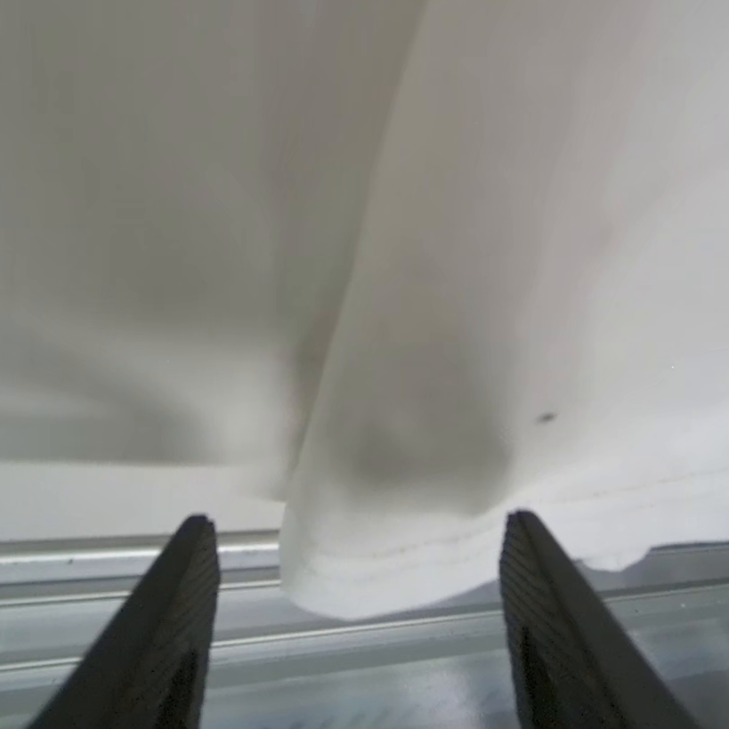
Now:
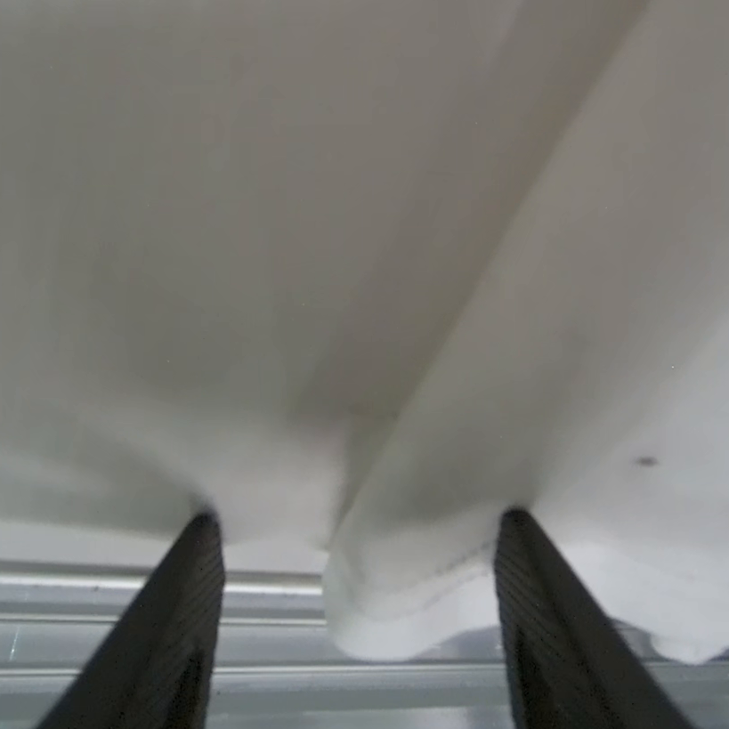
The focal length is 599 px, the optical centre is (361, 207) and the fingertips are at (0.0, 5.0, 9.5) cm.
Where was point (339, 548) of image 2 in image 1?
[295, 503]
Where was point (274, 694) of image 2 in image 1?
[255, 666]
